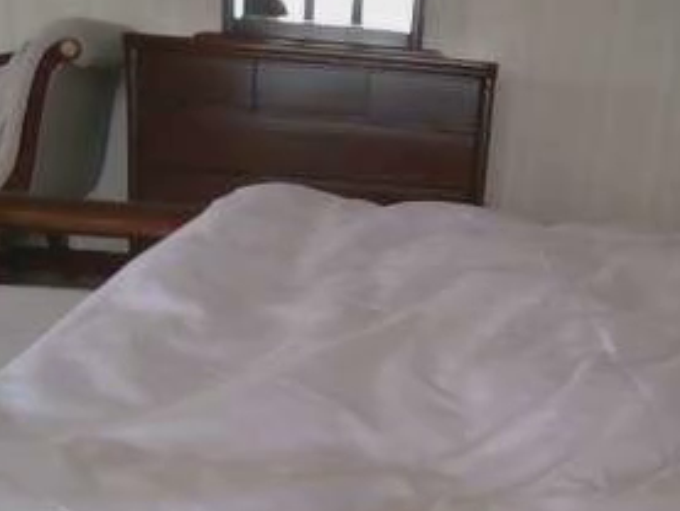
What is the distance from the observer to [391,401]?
701 millimetres

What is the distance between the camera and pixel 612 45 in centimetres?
357.5

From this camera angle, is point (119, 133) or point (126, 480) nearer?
point (126, 480)

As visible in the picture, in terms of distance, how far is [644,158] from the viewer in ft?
11.94

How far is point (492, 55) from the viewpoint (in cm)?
360.0

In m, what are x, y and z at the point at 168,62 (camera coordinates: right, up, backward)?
(-0.527, 0.588, -3.196)

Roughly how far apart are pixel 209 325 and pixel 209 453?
288mm

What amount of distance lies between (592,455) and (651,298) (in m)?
0.50

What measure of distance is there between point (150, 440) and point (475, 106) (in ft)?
8.92

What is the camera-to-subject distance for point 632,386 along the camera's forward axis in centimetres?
74.8

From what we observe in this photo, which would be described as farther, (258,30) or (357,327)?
(258,30)

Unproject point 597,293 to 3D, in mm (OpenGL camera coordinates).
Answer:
(291, -43, -1079)

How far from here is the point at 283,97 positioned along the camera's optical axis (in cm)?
319.2

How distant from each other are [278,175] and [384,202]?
0.35 metres

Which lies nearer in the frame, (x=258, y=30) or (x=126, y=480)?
(x=126, y=480)

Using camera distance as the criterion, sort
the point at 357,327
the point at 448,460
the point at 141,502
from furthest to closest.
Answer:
the point at 357,327 > the point at 448,460 > the point at 141,502

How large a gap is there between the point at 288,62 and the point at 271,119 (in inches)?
7.14

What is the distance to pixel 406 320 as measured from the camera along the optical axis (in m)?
0.92

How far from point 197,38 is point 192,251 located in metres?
2.27

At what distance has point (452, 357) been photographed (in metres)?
0.80

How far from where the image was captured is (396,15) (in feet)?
11.68

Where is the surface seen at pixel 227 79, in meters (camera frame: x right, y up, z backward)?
(-0.346, 0.539, -3.193)

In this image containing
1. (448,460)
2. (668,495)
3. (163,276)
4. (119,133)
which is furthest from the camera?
(119,133)
